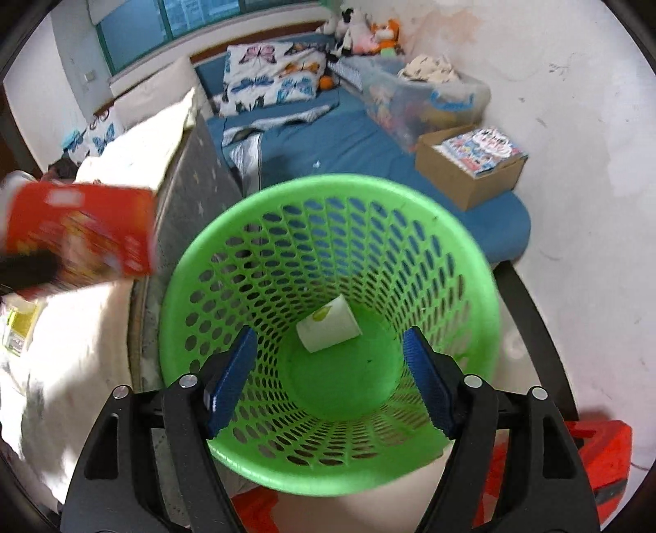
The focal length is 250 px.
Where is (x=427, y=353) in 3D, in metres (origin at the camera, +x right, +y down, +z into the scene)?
(0.040, 0.036, 0.093)

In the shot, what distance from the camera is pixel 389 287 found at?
32.7 centimetres

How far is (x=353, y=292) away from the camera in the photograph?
1.260 ft

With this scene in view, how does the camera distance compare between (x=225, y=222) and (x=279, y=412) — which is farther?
(x=279, y=412)

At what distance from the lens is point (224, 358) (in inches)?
3.53

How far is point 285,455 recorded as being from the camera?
0.465ft

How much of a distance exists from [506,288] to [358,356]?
69.8 cm

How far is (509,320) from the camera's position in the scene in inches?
28.93

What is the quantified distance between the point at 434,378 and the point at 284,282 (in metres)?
0.275

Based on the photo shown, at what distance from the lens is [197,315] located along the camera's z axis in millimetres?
217

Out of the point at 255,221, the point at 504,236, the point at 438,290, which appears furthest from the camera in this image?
the point at 504,236

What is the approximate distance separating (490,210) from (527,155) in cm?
21.5

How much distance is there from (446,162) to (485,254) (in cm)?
24.5

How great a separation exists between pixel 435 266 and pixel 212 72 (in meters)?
1.635

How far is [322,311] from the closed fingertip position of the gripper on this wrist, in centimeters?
23.0

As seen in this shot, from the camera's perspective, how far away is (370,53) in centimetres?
90.5

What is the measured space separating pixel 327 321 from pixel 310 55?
4.742ft

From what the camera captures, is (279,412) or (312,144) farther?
(312,144)

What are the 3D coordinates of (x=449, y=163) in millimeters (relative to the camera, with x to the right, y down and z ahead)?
(289, -243, 526)

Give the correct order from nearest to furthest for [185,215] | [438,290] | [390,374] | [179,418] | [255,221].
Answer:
1. [179,418]
2. [438,290]
3. [255,221]
4. [185,215]
5. [390,374]

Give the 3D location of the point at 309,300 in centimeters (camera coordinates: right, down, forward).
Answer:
(-3.1, 5.5, 38.6)

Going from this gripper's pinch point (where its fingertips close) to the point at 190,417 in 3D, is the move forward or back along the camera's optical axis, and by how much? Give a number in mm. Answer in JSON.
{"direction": "back", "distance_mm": 73}

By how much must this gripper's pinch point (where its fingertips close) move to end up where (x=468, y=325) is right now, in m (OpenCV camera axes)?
(0.105, 0.010, 0.040)

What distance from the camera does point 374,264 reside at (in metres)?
0.317

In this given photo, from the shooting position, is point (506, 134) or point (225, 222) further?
point (506, 134)

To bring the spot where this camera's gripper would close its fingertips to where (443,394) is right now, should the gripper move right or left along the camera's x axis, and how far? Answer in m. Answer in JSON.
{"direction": "right", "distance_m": 0.036}

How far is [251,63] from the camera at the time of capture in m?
1.027
